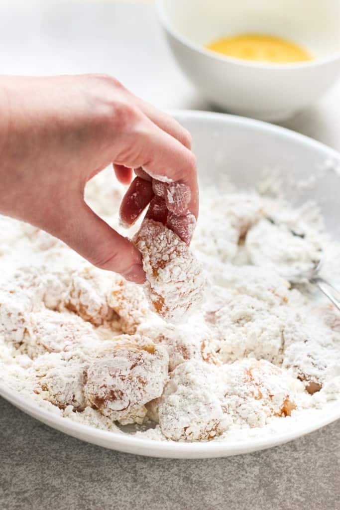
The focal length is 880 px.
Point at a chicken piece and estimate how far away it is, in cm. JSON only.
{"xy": [169, 271], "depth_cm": 43.2}
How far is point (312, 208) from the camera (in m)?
0.561
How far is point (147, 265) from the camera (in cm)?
43.1
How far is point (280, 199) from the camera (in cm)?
57.2
